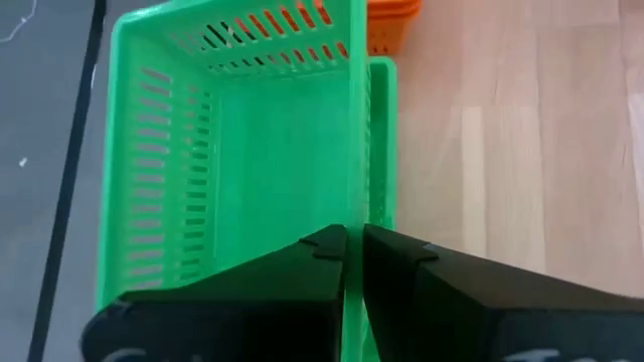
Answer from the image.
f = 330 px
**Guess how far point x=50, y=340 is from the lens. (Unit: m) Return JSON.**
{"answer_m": 0.275}

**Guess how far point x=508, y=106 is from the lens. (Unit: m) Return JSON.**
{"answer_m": 0.204}

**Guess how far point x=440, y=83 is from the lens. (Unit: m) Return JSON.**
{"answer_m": 0.217}

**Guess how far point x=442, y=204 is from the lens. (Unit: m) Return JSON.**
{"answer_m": 0.203}

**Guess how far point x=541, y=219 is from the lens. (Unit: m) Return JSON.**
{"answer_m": 0.189}

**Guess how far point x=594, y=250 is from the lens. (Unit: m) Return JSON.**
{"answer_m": 0.181}

